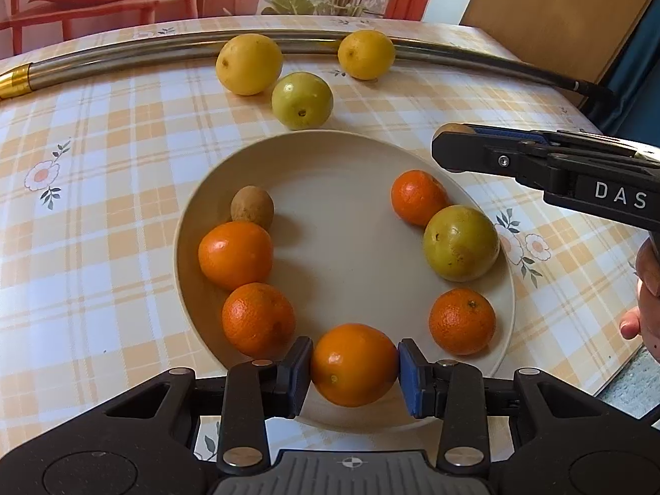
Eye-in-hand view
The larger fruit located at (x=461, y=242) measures 45 mm across.
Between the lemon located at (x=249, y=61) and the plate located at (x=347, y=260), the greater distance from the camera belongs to the lemon.
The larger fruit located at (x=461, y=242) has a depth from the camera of 209 mm.
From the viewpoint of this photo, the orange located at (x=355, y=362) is 128 mm away.
